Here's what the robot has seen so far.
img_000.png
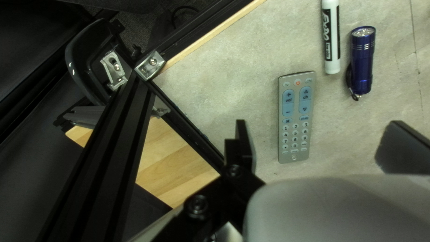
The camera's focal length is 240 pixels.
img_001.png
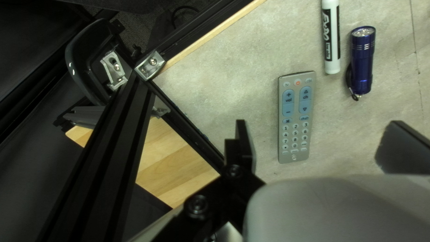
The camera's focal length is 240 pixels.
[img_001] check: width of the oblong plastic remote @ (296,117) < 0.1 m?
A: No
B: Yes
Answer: B
